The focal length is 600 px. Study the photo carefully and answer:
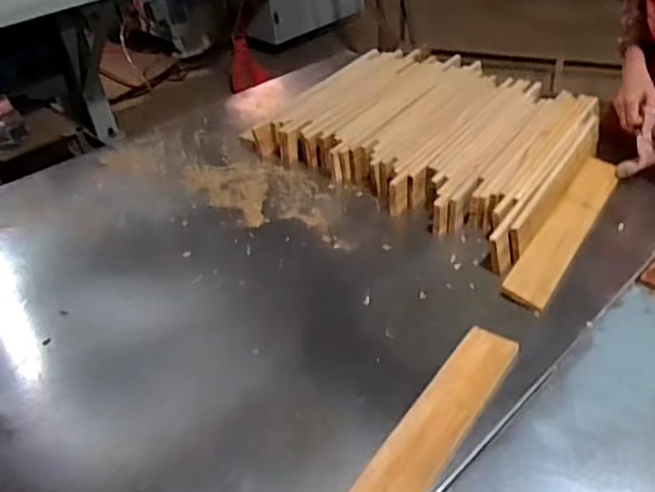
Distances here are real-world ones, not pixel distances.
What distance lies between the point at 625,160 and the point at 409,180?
458 millimetres

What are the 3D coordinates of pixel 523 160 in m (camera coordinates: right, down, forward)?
(0.397, -0.173, 1.170)

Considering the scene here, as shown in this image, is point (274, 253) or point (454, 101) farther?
point (454, 101)

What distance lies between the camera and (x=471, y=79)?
1.469 m

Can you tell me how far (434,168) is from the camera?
1190 mm

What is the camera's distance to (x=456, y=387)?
2.829 ft

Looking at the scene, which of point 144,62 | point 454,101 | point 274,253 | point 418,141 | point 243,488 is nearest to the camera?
point 243,488

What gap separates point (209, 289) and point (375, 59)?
0.782 metres

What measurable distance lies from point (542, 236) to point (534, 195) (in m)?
0.079

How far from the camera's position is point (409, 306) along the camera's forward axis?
3.307ft

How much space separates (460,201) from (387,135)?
0.270 m

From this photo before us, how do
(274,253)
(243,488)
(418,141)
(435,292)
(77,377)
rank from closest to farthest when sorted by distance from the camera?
(243,488) < (77,377) < (435,292) < (274,253) < (418,141)

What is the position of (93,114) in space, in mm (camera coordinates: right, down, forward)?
(-812, -467, 2190)

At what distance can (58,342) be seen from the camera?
100.8 cm

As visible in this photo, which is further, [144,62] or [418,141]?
[144,62]

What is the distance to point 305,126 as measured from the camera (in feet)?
4.371

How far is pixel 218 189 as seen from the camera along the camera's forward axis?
128.0 centimetres

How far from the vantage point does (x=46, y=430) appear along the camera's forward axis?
0.873 meters

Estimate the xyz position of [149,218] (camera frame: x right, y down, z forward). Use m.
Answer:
(-0.334, -0.054, 1.187)

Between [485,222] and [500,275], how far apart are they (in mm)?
128

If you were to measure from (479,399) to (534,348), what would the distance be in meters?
0.155

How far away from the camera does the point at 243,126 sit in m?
1.475

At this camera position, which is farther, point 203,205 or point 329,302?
point 203,205
